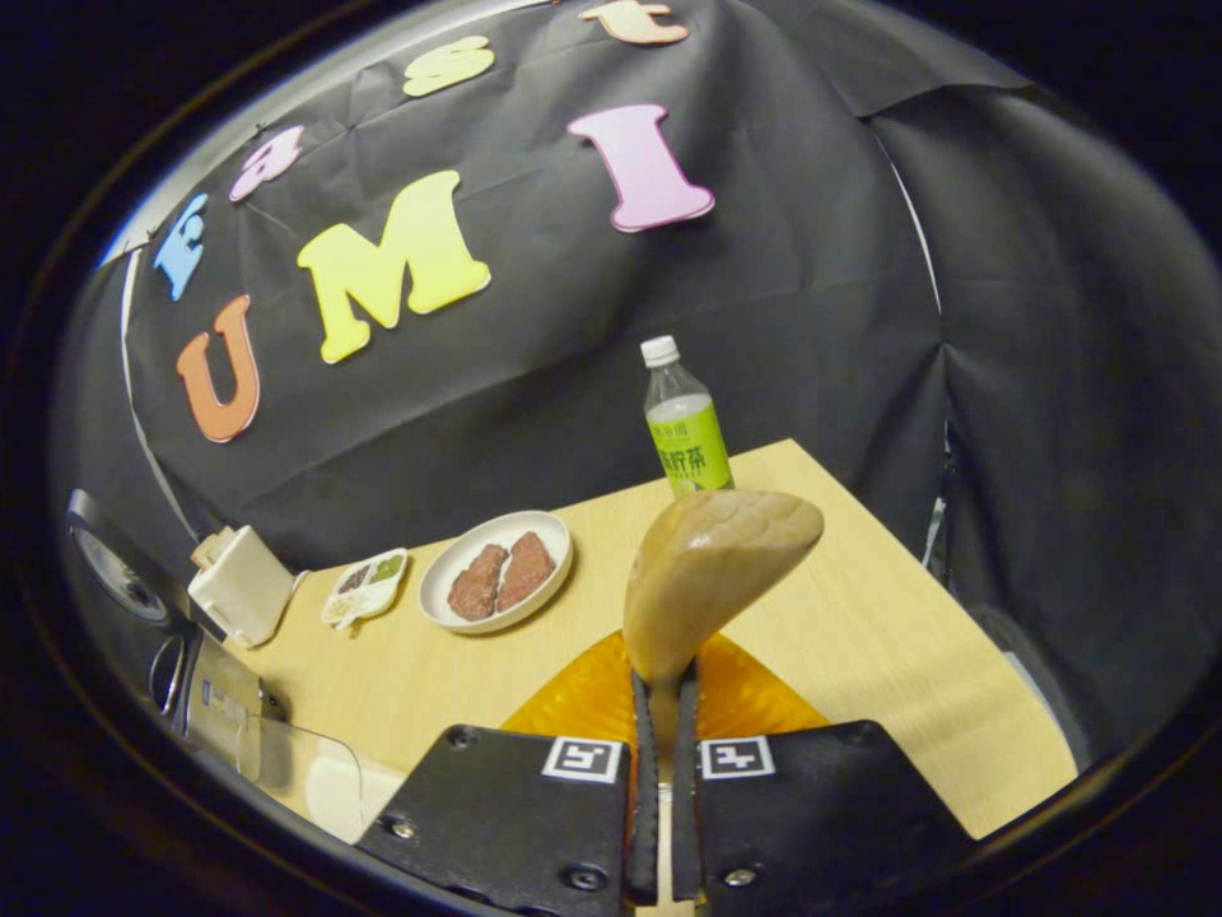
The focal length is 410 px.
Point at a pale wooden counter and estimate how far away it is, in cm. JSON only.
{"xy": [858, 637], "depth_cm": 23.0}
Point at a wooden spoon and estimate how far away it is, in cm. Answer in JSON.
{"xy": [705, 573], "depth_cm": 8.1}
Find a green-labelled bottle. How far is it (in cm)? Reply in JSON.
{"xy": [682, 427], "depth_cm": 33.2}
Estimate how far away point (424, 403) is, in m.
0.60
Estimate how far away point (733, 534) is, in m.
0.08
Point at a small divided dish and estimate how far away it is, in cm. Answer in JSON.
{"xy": [364, 589], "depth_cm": 45.0}
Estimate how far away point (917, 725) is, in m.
0.15
